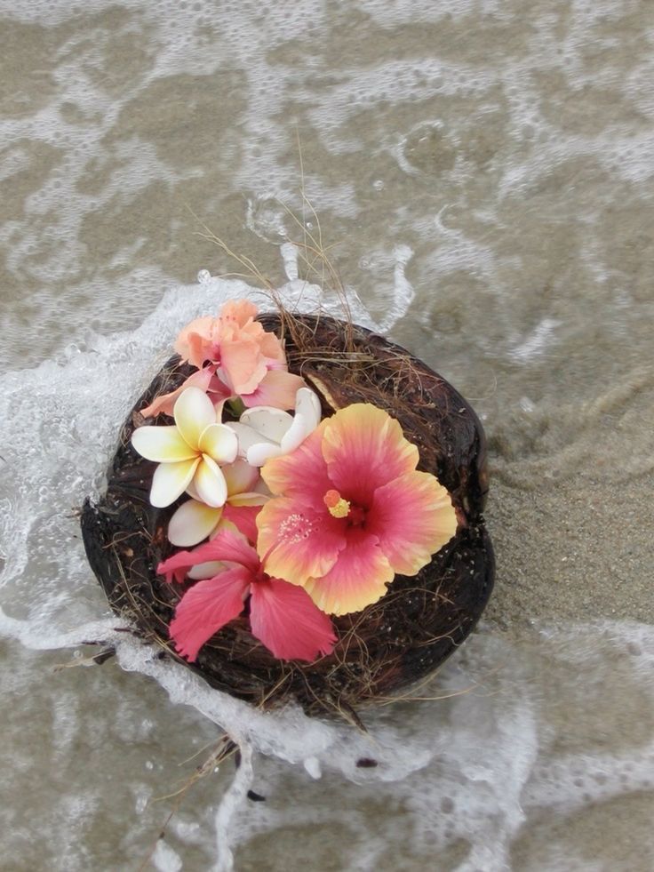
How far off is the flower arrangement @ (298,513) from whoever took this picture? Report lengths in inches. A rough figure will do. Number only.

27

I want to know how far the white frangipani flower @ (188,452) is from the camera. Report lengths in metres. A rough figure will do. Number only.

0.72

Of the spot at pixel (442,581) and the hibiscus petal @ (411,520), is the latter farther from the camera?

nope

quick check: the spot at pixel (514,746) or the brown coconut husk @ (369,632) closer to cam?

brown coconut husk @ (369,632)

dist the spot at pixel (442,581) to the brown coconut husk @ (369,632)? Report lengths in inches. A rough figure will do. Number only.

2

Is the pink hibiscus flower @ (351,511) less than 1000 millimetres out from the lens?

yep

